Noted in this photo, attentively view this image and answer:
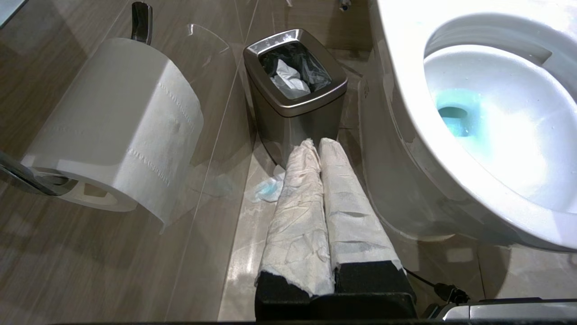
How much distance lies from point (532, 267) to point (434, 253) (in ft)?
0.746

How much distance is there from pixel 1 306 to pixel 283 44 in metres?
0.661

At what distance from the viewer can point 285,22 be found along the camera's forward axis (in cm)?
103.7

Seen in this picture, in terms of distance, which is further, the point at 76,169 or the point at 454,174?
the point at 454,174

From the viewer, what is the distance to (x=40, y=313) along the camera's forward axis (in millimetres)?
245

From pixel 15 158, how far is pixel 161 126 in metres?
0.106

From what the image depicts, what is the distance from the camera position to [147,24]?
0.217m

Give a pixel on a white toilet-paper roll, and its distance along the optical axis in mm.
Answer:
(116, 127), 186 mm

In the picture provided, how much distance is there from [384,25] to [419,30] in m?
0.061

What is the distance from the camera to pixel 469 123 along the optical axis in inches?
25.51

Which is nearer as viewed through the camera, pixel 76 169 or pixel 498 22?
pixel 76 169

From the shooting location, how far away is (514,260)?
0.711 metres

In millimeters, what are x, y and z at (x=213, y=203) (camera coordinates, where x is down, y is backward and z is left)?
(75, -609, 160)

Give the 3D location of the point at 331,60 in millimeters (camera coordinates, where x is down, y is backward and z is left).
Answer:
(-245, -666, -93)

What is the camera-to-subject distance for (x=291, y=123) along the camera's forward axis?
2.099 ft

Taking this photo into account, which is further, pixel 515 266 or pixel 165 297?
pixel 515 266

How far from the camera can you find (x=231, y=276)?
2.411ft

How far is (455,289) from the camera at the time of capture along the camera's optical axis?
0.671 metres
